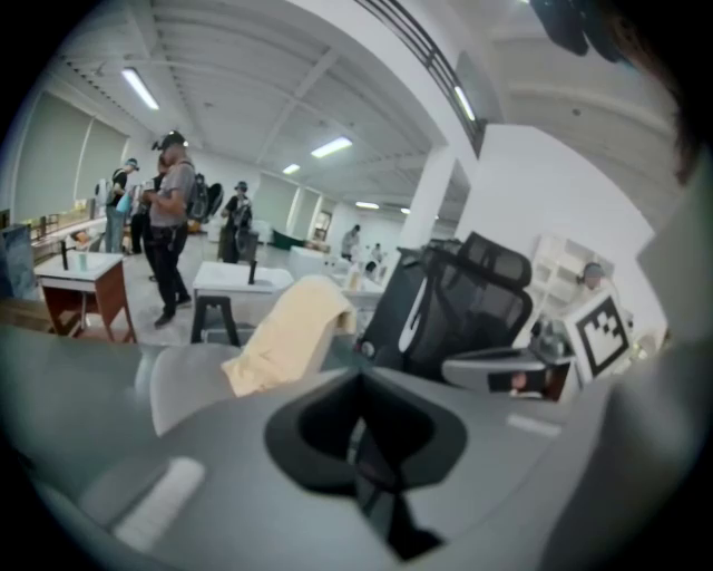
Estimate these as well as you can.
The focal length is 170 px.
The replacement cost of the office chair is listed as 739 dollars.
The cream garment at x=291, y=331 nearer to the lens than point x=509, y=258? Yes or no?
yes
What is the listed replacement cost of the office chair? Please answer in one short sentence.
The listed replacement cost of the office chair is 739 dollars.
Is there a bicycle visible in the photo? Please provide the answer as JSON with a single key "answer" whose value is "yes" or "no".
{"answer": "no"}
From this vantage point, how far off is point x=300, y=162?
approx. 3.88 meters
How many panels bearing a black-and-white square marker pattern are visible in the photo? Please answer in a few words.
One panel
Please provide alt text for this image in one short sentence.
A fisheye view of a bright indoor workspace with people standing among tables and other furniture.
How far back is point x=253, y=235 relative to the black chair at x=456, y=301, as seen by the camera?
approx. 2.17 meters
